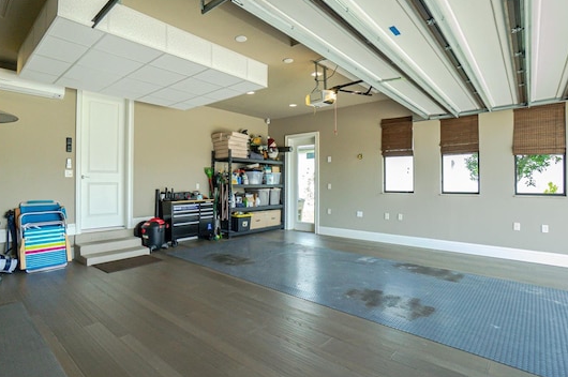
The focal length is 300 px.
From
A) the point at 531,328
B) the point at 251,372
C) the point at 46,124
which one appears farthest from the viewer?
the point at 46,124

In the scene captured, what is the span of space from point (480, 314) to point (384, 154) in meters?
3.88

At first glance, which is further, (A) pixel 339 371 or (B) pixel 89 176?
(B) pixel 89 176

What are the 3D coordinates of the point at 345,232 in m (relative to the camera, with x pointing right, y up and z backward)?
(1.36, -1.00, -6.85)

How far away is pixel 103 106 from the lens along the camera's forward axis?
499cm

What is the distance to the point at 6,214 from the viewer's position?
393cm

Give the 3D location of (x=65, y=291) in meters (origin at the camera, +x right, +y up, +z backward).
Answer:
(-2.38, -1.13, -3.10)

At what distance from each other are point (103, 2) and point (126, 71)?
1.03m

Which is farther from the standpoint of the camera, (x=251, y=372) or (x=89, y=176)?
(x=89, y=176)

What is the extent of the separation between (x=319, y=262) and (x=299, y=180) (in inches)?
145

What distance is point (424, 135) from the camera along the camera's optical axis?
5.94 m

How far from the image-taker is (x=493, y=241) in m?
5.33

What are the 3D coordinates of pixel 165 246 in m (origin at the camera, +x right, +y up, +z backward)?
(-2.19, -1.07, -5.36)

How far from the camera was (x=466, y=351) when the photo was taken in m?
2.27

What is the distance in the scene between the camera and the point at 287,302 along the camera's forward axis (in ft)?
9.98

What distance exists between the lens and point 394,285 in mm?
3657

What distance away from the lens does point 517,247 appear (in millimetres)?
5146

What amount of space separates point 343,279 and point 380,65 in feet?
8.41

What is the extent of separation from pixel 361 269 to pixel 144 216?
4006 millimetres

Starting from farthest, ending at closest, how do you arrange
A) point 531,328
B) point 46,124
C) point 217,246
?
point 217,246
point 46,124
point 531,328

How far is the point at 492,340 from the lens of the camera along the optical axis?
8.06 ft

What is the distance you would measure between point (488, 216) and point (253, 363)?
504cm

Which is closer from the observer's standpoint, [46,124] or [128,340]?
[128,340]
